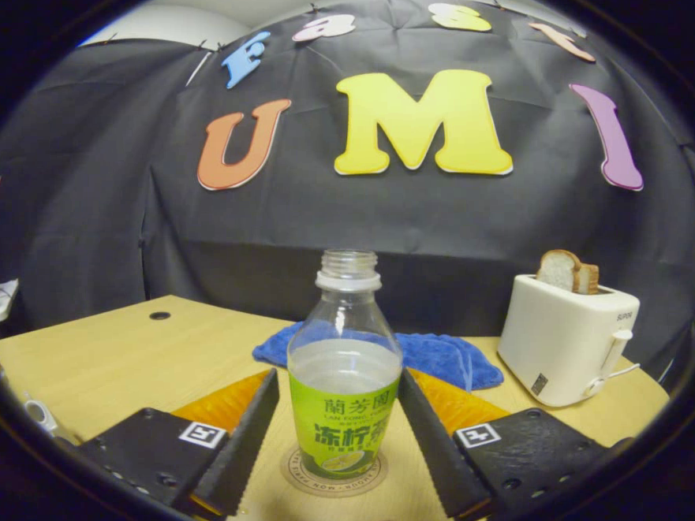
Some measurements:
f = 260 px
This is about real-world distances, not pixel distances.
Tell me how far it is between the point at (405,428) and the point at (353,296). 213mm
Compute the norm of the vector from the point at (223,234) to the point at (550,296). 675mm
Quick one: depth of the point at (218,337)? 413mm
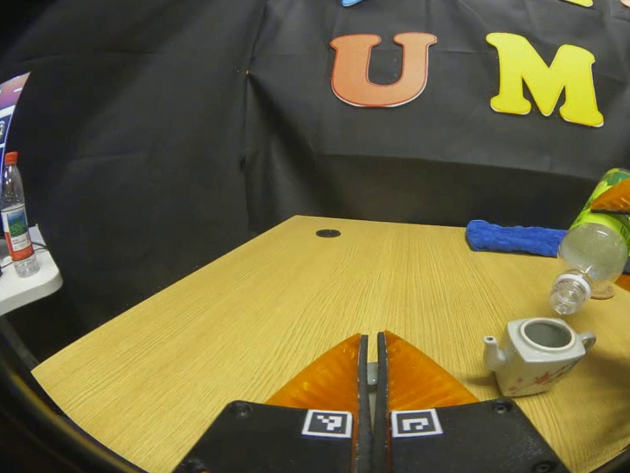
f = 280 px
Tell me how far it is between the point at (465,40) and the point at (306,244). 739mm
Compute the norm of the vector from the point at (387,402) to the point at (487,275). 361mm
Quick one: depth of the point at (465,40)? 484mm
